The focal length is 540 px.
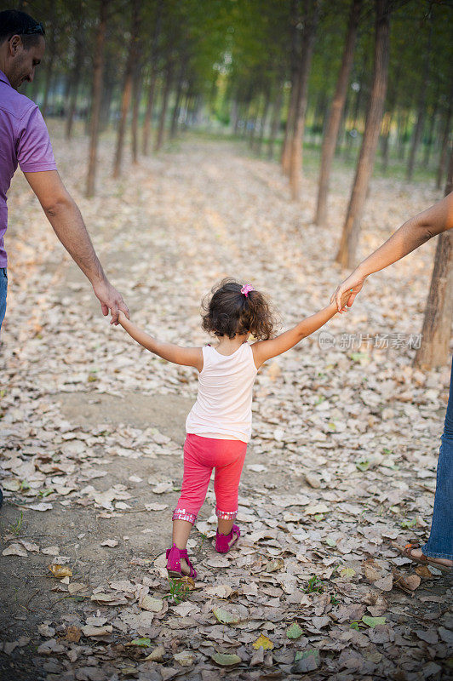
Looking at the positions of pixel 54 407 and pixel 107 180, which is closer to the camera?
pixel 54 407

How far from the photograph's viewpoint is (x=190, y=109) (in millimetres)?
54812

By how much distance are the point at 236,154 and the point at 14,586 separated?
36.2m

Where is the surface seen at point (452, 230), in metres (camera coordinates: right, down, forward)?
(2.42, -1.18, 5.73)

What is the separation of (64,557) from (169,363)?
316cm

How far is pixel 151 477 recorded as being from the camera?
4.14 meters

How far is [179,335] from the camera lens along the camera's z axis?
22.9 ft

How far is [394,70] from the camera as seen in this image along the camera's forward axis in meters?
25.6

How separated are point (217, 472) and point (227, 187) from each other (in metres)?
18.2

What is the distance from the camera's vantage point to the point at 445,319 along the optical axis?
5.99 m

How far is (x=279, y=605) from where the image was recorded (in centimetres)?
292

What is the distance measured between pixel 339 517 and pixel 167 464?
1.42 meters

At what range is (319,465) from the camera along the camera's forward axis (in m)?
4.51

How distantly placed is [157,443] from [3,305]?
6.87 ft

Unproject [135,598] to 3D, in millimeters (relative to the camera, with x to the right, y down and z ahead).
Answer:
(-497, 1412, 2938)

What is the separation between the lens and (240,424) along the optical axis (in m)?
3.07

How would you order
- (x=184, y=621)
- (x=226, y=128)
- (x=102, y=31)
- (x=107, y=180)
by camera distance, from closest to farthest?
(x=184, y=621) → (x=102, y=31) → (x=107, y=180) → (x=226, y=128)

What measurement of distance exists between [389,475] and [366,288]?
17.2 feet

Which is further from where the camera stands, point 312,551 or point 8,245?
point 8,245

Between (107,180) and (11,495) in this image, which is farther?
(107,180)

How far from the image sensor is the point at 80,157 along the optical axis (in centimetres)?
2419

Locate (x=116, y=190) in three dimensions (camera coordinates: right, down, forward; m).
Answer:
(-3.50, -4.77, 17.02)

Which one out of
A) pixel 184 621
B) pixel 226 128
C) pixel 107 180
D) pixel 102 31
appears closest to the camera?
pixel 184 621
